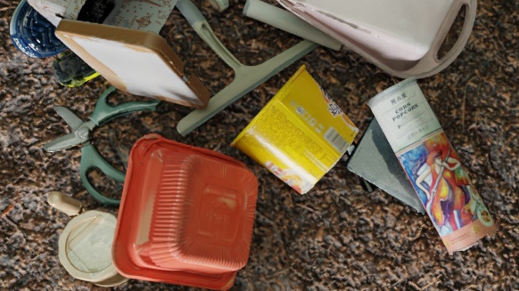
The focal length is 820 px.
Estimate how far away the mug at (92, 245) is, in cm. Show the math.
Opposite edges: (48, 193), (126, 281)
Physical size across the view ~ 14.1 cm
Size in the image = sqrt((126 - 48)**2 + (281 - 193)**2) = 118 px
Depth = focal length * physical size / size in the image = 820 * 14.1 / 118 = 98.0 cm
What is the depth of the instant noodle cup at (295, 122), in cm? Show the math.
Opposite edges: (305, 66), (232, 145)
Physical size across the view ~ 13.5 cm
Size in the image = sqrt((305 - 232)**2 + (145 - 66)**2) = 108 px
Depth = focal length * physical size / size in the image = 820 * 13.5 / 108 = 102.5 cm
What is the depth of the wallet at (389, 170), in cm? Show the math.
Opposite edges: (370, 120), (423, 211)
Physical size across the view ~ 13.6 cm
Size in the image = sqrt((423 - 370)**2 + (211 - 120)**2) = 105 px
Depth = focal length * physical size / size in the image = 820 * 13.6 / 105 = 106.2 cm
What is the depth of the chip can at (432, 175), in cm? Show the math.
Opposite edges: (388, 87), (475, 244)
Physical size across the view ~ 22.4 cm
Size in the image = sqrt((475 - 388)**2 + (244 - 87)**2) = 179 px
Depth = focal length * physical size / size in the image = 820 * 22.4 / 179 = 102.6 cm
